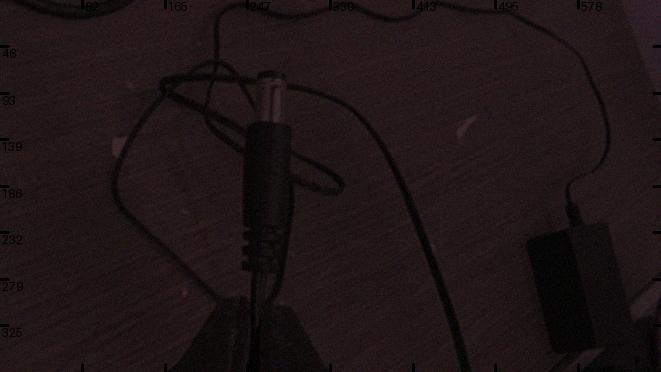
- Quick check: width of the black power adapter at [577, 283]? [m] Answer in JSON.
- {"result_m": 0.051}
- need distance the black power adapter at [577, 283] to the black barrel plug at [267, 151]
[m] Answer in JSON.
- {"result_m": 0.355}
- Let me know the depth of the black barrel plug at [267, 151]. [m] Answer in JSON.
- {"result_m": 0.130}
